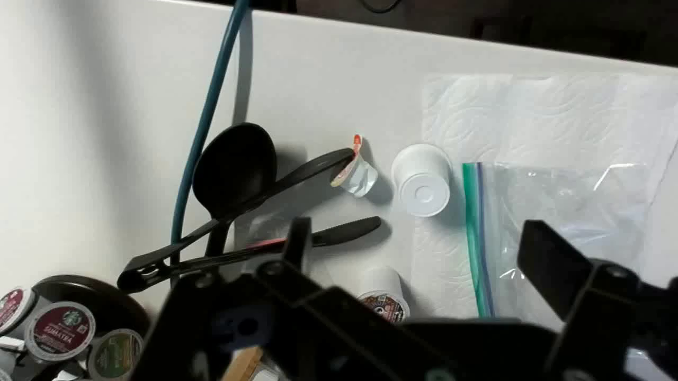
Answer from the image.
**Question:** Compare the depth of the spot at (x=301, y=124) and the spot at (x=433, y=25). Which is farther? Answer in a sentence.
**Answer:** The spot at (x=433, y=25) is deeper.

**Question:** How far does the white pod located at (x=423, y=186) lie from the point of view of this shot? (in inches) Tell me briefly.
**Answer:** Estimated at 11.0 inches.

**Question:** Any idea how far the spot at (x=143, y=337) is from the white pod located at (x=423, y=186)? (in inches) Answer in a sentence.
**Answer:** They're about 12.9 inches apart.

